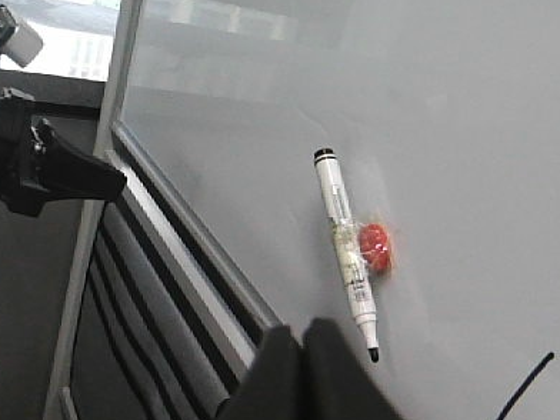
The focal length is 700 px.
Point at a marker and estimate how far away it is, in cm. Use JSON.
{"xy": [353, 270], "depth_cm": 41.8}
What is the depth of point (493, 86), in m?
0.351
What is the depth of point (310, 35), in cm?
50.3
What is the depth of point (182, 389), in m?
0.655
